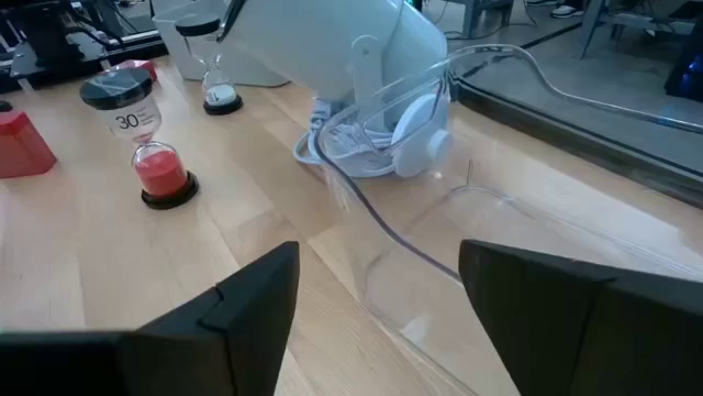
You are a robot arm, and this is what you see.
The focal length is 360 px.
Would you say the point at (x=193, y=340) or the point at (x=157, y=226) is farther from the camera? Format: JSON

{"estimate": "point at (x=157, y=226)"}

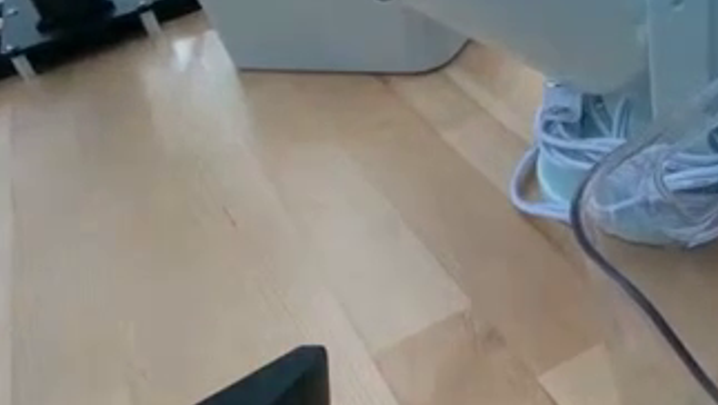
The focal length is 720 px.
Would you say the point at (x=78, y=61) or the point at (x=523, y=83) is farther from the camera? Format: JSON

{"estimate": "point at (x=78, y=61)"}

